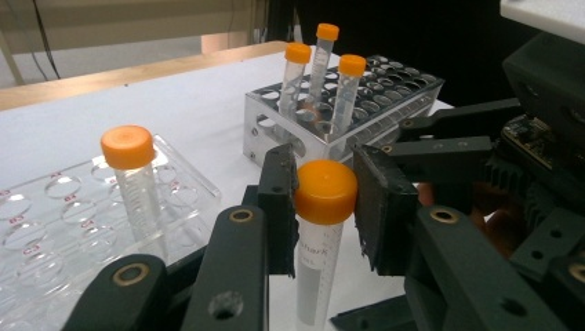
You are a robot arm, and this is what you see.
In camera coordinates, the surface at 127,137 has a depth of 5.2 in.
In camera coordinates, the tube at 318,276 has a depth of 4.6 in.
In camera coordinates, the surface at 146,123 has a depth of 13.8 in.
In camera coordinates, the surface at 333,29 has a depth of 11.6 in.
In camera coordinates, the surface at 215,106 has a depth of 15.7 in.
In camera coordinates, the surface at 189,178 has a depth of 7.5 in.
